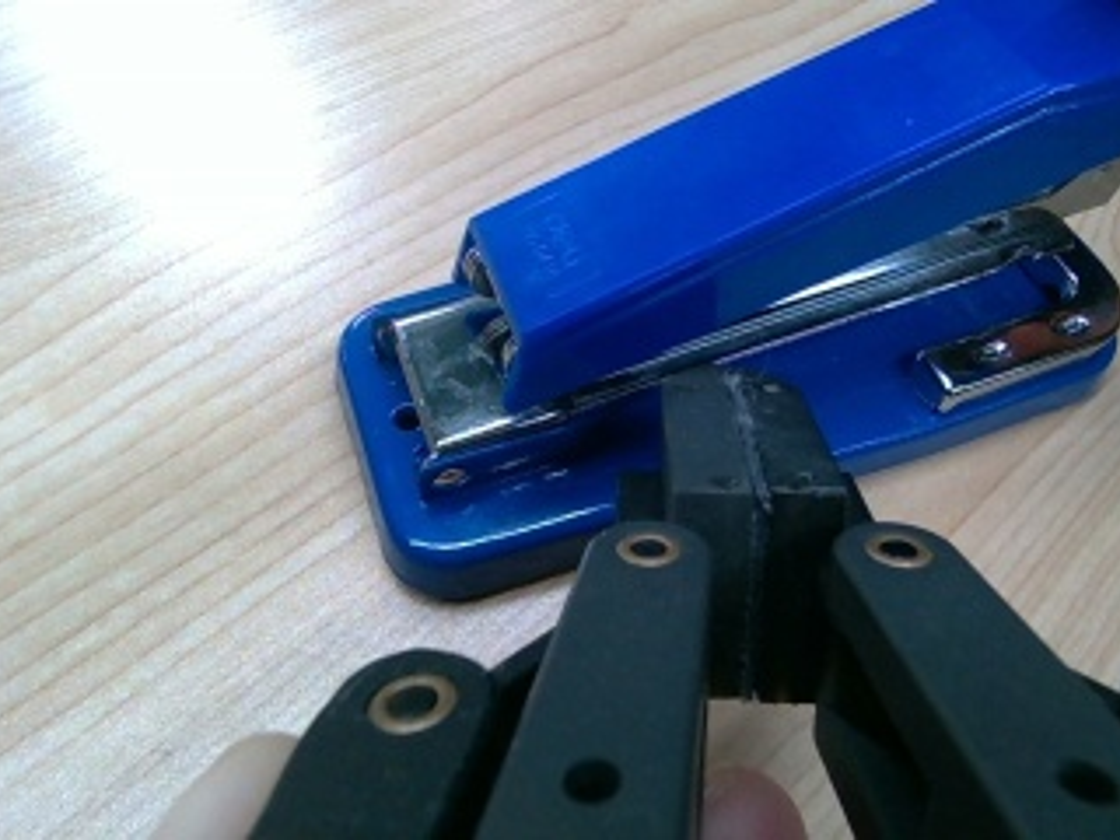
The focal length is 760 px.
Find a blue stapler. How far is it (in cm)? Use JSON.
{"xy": [820, 239], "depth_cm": 9.4}
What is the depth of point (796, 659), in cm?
6.6
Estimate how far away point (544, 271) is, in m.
0.094
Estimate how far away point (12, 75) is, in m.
0.156
